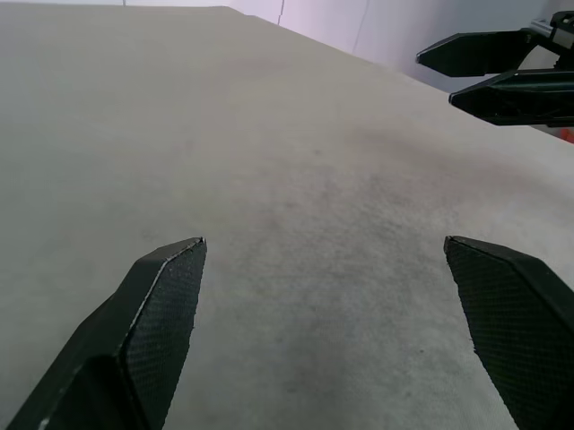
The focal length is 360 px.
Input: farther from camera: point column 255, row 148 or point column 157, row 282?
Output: point column 255, row 148
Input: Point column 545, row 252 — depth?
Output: roughly 249 mm
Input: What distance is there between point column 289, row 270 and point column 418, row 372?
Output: roughly 77 mm
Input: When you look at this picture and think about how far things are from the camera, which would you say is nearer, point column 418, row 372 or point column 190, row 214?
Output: point column 418, row 372
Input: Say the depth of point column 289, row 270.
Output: roughly 188 mm
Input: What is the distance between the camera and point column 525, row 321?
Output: roughly 68 mm
